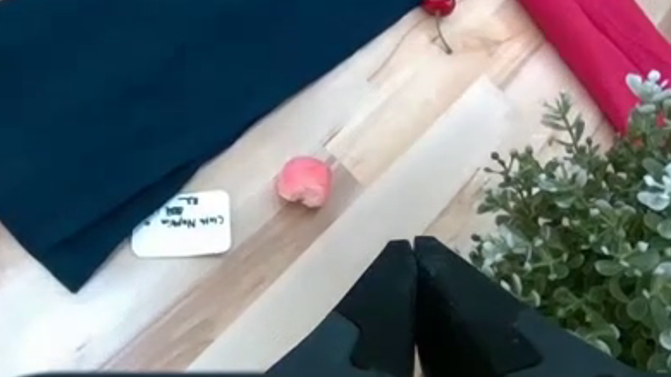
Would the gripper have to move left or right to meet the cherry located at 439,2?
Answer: Right.
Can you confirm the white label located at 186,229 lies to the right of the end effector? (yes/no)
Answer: No.
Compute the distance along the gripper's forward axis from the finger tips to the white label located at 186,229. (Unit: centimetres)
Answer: 16.8 centimetres.
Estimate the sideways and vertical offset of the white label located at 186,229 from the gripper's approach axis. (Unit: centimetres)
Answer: Left 10.1 centimetres and down 7.6 centimetres.
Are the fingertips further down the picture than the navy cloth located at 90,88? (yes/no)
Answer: Yes.
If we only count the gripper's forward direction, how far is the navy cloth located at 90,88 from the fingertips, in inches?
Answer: 7.9 inches.
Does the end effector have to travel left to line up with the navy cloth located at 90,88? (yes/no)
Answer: Yes.
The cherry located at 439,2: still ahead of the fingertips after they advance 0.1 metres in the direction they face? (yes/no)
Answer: Yes.
